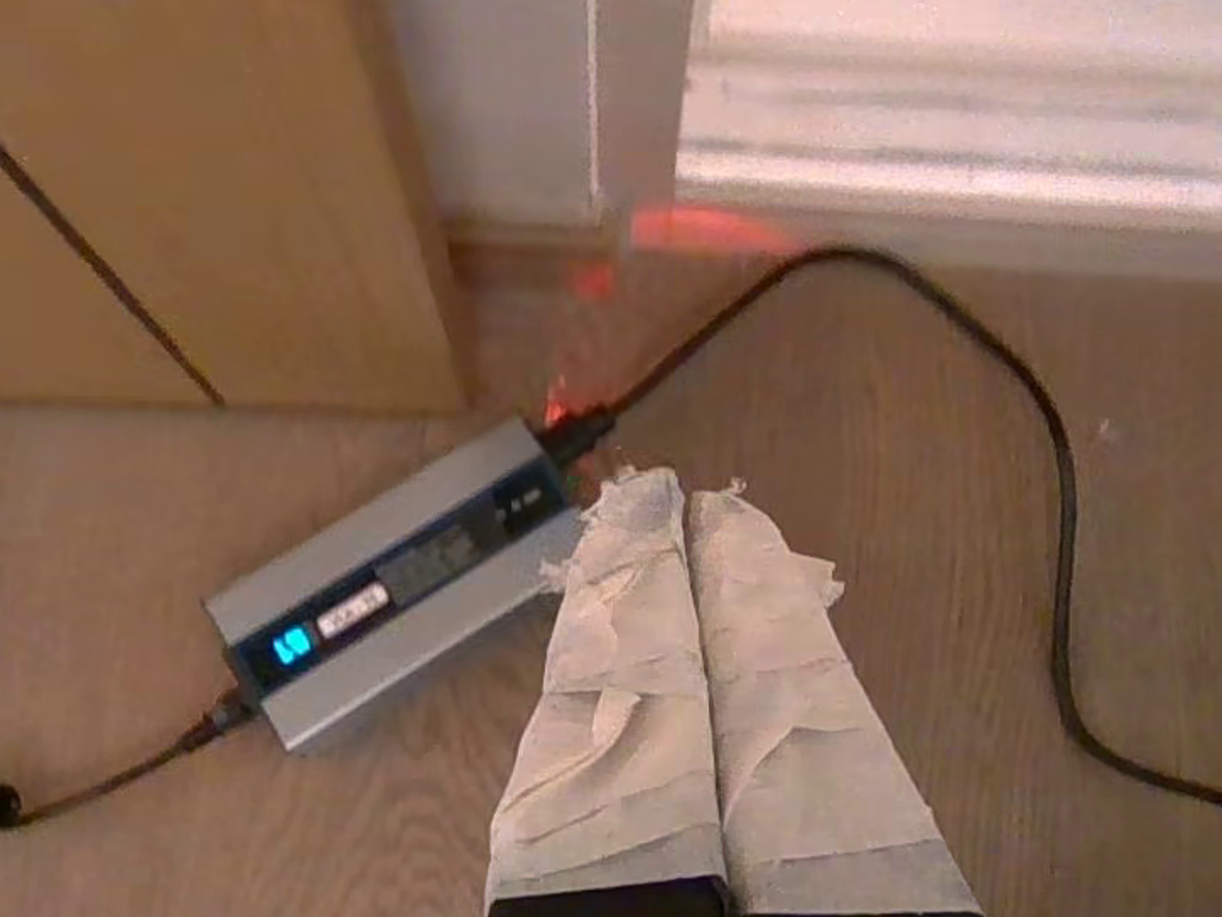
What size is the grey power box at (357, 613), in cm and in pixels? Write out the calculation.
Actual size ≈ 22.2 cm
Endpoints: (243, 685), (566, 483)
Apparent size = √((566 − 243)² + (685 − 483)²) = 381 px
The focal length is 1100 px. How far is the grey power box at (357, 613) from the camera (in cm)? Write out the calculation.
Depth = focal length × actual size / apparent size = 1100 × 22.2 / 381 = 64.1 cm
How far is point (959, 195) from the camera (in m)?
0.678
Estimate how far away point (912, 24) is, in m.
0.693
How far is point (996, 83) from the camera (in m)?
0.689
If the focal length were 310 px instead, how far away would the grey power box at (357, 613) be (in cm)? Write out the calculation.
Depth = focal length × actual size / apparent size = 310 × 22.2 / 381 = 18.1 cm
